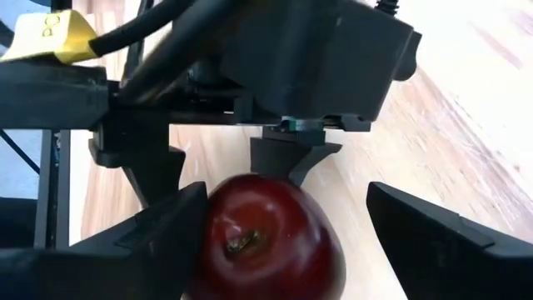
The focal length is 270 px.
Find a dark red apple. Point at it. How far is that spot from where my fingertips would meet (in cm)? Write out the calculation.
Where the fingertips would meet: at (292, 193), depth ~ 10.9 cm
Dark red apple: at (272, 257), depth ~ 8.6 cm
Ahead = object depth - fingertip depth = 8.6 - 10.9 = -2.3 cm
Right of the fingertips ~ -0.8 cm
Down from the fingertips ~ 1.7 cm
Straight-line distance = sqrt(ahead**2 + right**2 + down**2) = sqrt((-2.3)**2 + (-0.8)**2 + 1.7**2) = 3.0 cm
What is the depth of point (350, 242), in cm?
16.3
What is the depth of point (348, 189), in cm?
17.9
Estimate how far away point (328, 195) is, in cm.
17.6
